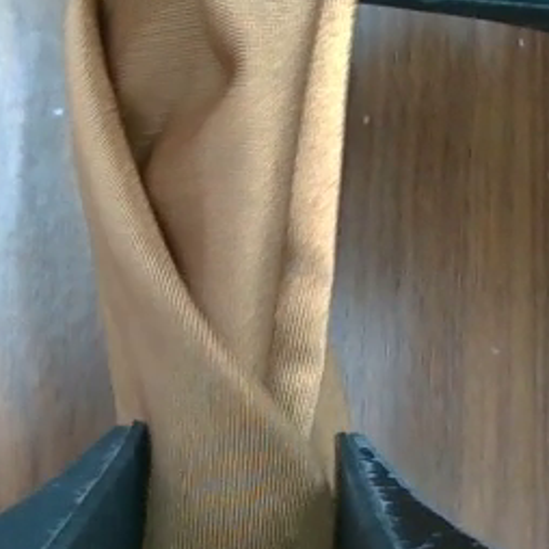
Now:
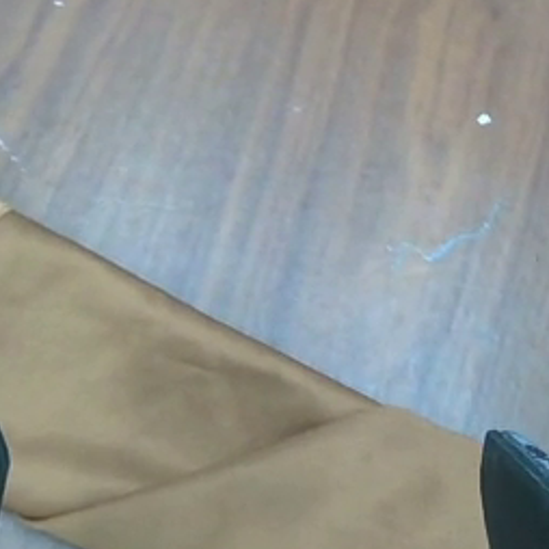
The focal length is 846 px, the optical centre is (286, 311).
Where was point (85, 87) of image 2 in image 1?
out of view
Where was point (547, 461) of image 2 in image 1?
on the gripper
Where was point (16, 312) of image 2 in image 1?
out of view
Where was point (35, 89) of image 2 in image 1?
out of view
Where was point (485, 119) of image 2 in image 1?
out of view
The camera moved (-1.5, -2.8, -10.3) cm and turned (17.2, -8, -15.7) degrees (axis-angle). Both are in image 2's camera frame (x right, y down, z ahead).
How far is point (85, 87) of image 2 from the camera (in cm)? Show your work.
Match in image 1: out of view, so can't triangulate
Depth by eye ~ 31.8 cm
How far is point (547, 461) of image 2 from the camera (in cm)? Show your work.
Match in image 1: it moves with the camera, so can't triangulate
Depth by eye ~ 12.6 cm
